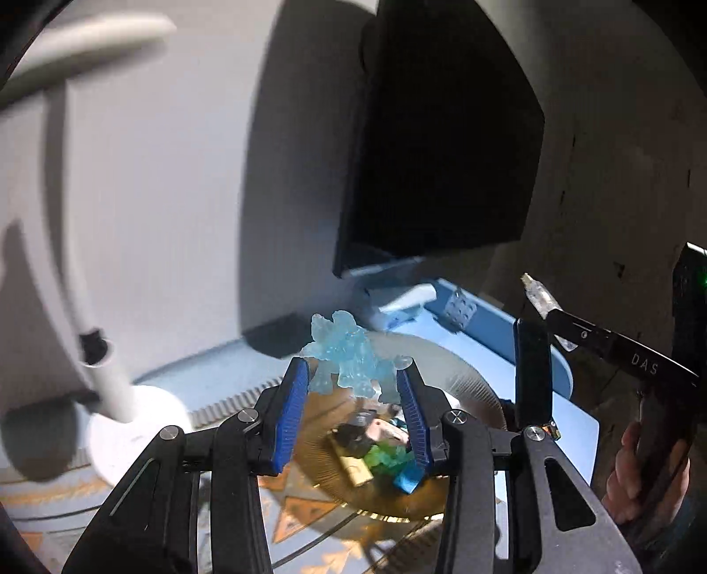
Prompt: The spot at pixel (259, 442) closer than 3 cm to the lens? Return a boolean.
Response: false

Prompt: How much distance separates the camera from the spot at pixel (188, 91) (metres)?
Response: Roughly 0.185 m.

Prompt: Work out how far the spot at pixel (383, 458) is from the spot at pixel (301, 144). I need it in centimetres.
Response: They're about 39.3 cm apart.

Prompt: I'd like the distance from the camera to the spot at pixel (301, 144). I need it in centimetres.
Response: The spot at pixel (301, 144) sits about 31.4 cm away.

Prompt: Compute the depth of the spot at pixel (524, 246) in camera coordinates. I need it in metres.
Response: Roughly 1.462 m.

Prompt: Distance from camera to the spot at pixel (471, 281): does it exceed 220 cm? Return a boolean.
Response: false

